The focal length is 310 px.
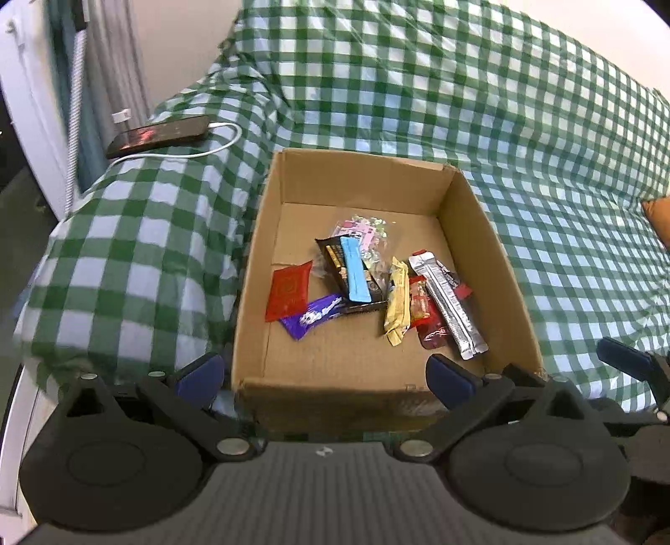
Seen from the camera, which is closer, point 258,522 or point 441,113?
point 258,522

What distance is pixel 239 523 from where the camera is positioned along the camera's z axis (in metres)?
0.038

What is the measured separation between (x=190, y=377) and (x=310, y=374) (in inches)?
8.97

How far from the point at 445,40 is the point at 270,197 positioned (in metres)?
0.548

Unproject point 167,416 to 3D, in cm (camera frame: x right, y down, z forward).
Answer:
(-4.1, 3.5, 6.8)

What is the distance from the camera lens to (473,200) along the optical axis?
1.269 ft

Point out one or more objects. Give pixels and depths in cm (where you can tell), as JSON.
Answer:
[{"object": "green-checked cover", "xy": [419, 105], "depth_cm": 59.9}, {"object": "silver bar", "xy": [450, 306], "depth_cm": 36.3}, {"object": "red packet", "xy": [290, 289], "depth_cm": 36.5}, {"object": "clear candy bag", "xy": [369, 229]}, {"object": "yellow bar", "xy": [398, 302], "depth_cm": 36.0}, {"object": "purple bar", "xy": [314, 320], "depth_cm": 33.9}]

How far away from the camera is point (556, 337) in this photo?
0.387 m

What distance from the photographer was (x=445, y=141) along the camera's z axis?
647mm

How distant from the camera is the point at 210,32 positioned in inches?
24.93

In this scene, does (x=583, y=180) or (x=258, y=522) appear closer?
(x=258, y=522)

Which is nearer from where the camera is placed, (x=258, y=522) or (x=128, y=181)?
(x=258, y=522)

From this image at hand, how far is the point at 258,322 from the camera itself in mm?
311

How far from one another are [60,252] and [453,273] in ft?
1.594

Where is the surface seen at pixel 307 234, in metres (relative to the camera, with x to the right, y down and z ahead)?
(-0.029, -0.066, 0.448)

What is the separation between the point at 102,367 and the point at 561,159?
1.020 meters

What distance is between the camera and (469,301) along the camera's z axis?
1.259 feet

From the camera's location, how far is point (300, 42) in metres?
0.523
